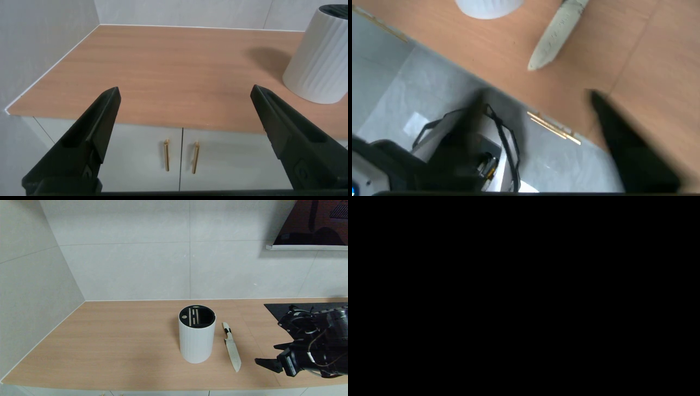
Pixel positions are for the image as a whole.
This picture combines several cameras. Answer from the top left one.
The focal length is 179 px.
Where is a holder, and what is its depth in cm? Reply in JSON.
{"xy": [321, 54], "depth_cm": 39.7}
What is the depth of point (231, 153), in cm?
47.2
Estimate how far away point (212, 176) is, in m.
0.600
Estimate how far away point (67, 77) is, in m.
0.516
